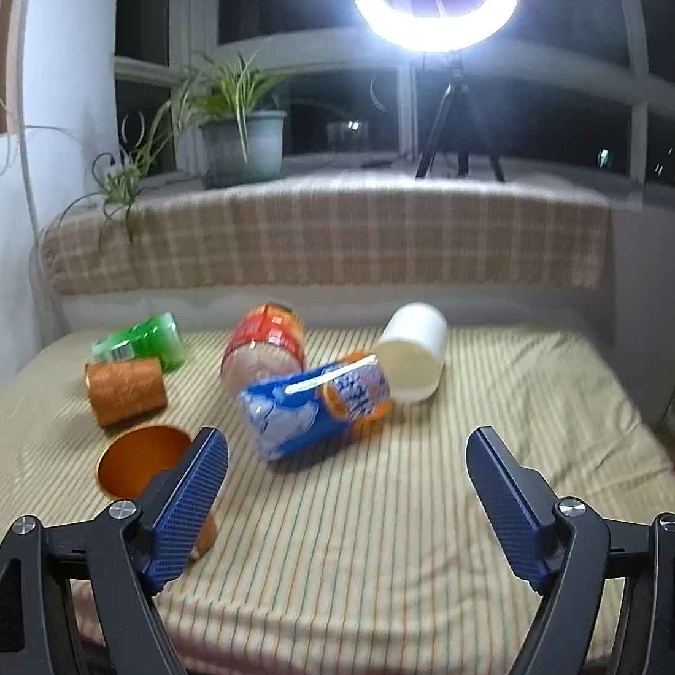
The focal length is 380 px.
* **the white cup physical width:** 7.1 centimetres
* **distance from camera to the blue-orange can:** 30.0 centimetres
* **straight-line distance the checked ledge at pixel (323, 235) to the white cup at pixel (413, 352):** 21.9 centimetres
